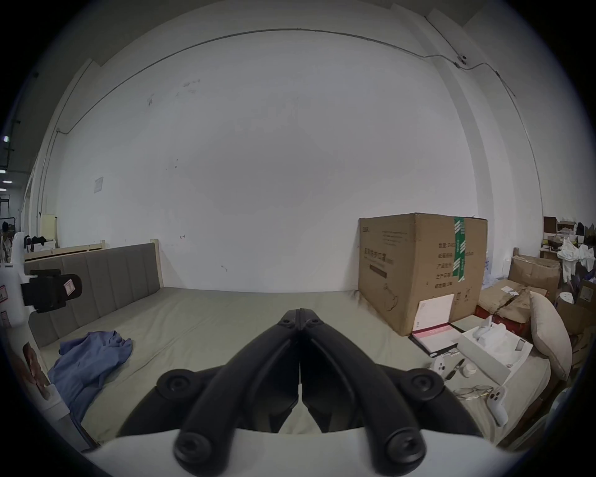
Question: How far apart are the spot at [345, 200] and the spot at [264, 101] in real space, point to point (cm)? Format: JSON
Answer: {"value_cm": 98.4}

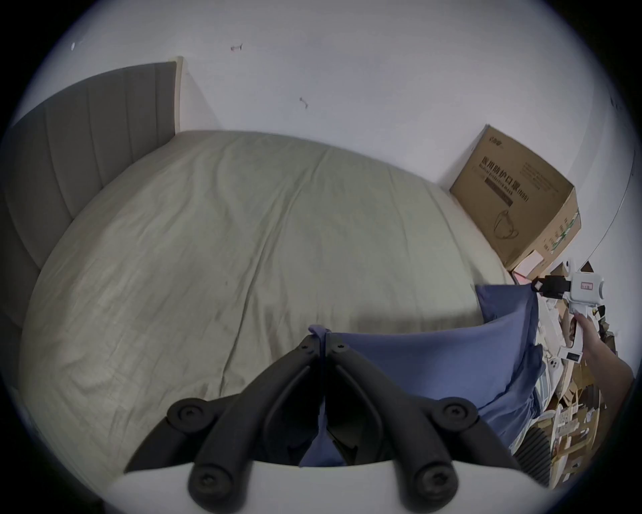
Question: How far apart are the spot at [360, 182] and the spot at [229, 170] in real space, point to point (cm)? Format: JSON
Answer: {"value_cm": 38.1}

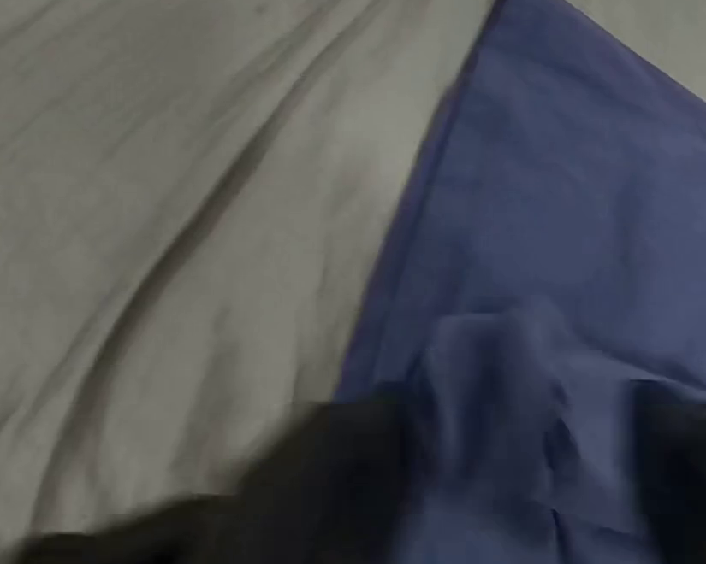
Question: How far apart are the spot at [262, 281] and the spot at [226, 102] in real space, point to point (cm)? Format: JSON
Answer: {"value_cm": 6.4}

